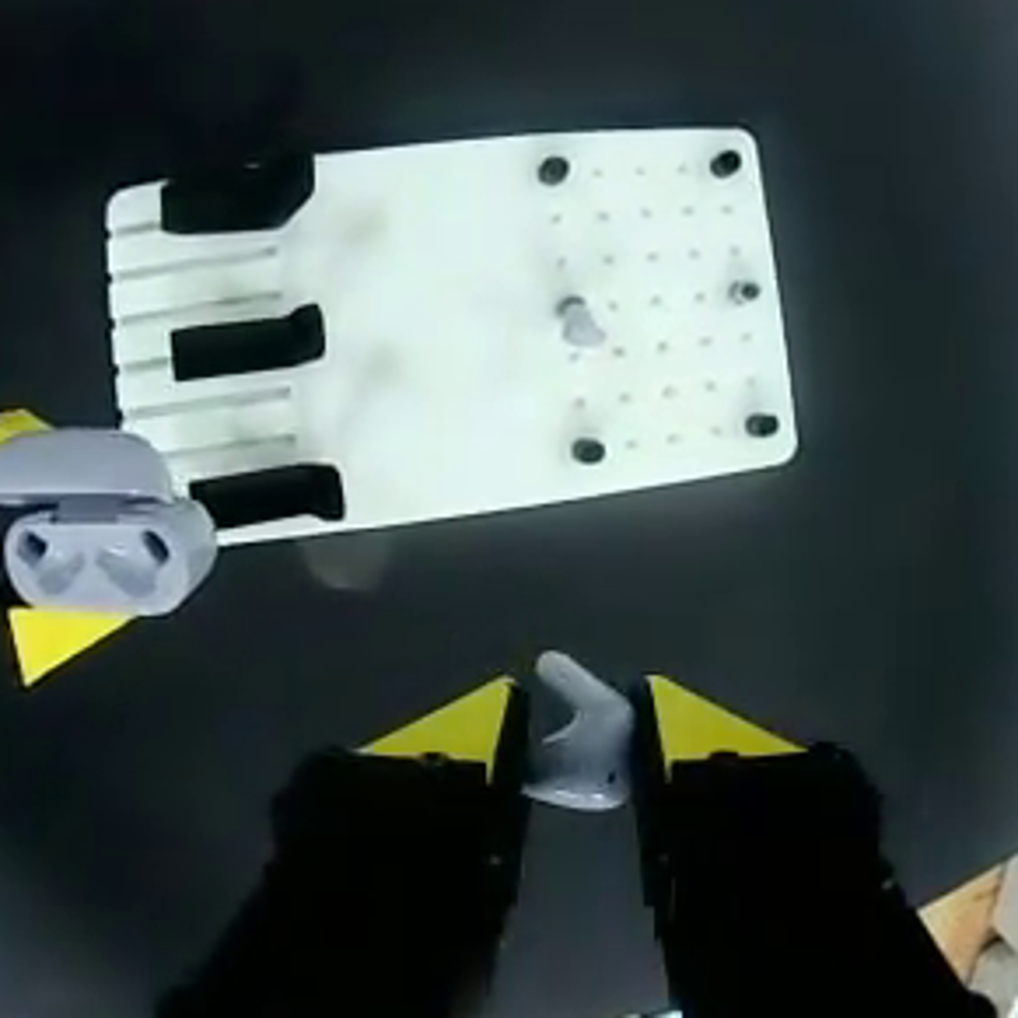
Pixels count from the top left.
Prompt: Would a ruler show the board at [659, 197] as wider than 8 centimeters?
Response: Yes.

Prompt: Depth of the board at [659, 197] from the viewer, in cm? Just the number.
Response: 31.8

